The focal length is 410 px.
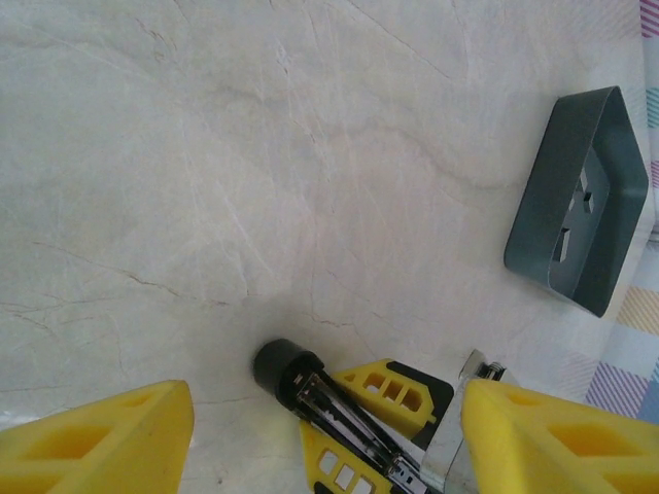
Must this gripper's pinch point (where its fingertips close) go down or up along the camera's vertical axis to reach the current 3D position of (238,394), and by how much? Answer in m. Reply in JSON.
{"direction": "down", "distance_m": 0.038}

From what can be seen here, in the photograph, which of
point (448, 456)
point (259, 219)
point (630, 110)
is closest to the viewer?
point (448, 456)

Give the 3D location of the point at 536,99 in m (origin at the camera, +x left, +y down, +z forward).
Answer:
(-0.182, -0.127, 0.341)

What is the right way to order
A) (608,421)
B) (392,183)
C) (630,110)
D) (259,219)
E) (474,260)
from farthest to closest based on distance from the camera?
(630,110)
(474,260)
(392,183)
(259,219)
(608,421)

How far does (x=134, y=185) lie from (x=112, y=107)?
2.7 cm

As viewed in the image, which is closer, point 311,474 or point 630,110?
point 311,474

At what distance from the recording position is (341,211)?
218 millimetres

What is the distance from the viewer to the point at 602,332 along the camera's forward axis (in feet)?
2.399

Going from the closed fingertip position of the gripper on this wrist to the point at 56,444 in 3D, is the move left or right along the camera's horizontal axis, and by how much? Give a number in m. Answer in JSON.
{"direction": "left", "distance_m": 0.047}

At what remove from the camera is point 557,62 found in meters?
0.351

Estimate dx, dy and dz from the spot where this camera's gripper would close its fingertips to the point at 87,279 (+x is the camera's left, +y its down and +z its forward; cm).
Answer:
(8.5, -2.4, 4.9)

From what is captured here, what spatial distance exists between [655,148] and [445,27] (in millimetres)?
620

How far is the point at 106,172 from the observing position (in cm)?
13.9

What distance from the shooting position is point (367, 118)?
0.703 feet

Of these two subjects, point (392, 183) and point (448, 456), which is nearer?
point (448, 456)

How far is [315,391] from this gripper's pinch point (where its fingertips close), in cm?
10.7

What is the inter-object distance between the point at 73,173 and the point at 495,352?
1.319 ft

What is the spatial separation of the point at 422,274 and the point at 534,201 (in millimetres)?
149

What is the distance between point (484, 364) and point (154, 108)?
348 mm

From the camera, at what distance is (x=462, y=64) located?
25.9 centimetres

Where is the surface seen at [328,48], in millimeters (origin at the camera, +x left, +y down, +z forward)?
(-3, -93, 188)

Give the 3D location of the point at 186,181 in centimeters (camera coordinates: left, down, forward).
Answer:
(5.4, -2.6, 15.8)

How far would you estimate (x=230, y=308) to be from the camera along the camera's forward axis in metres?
0.185

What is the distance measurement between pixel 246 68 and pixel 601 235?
0.550 meters

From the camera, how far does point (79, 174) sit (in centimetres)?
13.3

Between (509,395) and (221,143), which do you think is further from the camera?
(221,143)

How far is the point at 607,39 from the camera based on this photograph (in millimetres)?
414
